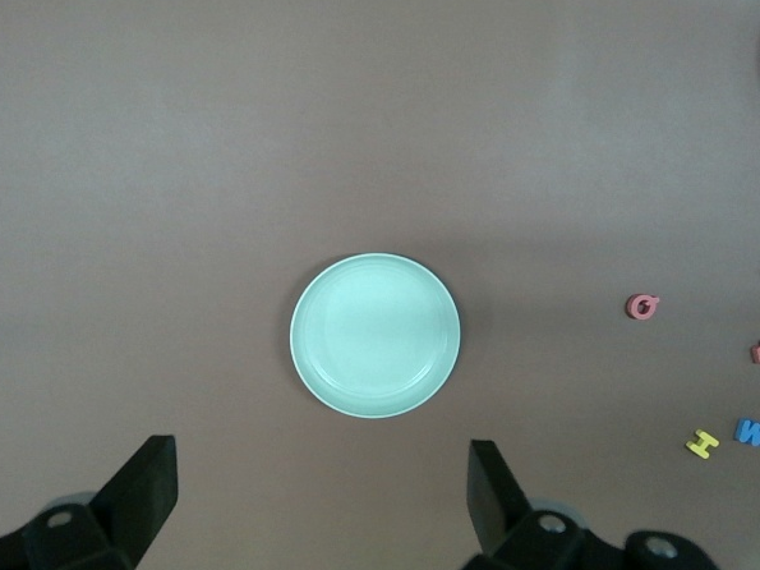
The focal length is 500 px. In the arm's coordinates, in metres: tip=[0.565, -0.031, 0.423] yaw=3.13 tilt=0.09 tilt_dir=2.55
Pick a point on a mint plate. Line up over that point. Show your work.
Mint plate: at (374, 336)
Where the gripper would land: (321, 284)
Error right in the image ≈ 0.063 m
Error up in the image ≈ -0.068 m
Image right, in the arm's axes = (cos(yaw), sin(yaw)) = (cos(3.13), sin(3.13)) = (-1.000, 0.012)
Image up, in the arm's axes = (-sin(yaw), cos(yaw)) = (-0.012, -1.000)
Move = error right × image right + error up × image up = 0.063 × (-1.000, 0.012) + (-0.068) × (-0.012, -1.000) = (-0.062, 0.069) m
Goal = tip + move = (0.565, -0.031) + (-0.062, 0.069) = (0.503, 0.038) m
Distance to move = √((-0.062)² + 0.069²) = 0.093 m
Lined up already (within 0.02 m)? 0.093 ≥ 0.02, so no
